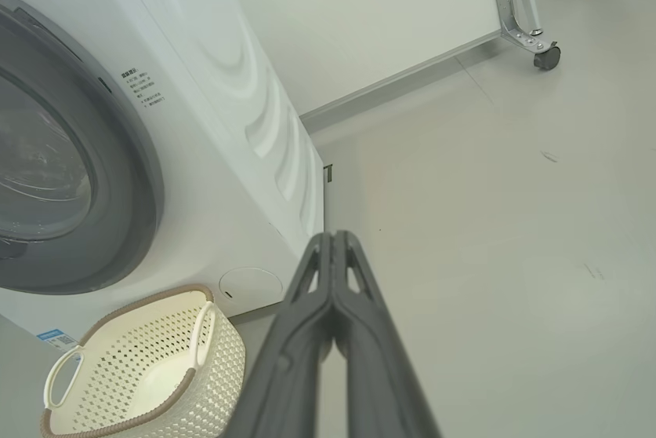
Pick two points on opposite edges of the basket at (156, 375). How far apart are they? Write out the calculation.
True size ≈ 29.9 cm
Edges: (43, 413), (244, 346)
Size in the image = sqrt((244 - 43)^2 + (413 - 346)^2) = 212 px
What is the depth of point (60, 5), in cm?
38.0
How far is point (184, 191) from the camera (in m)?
0.522
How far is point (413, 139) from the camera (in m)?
0.944
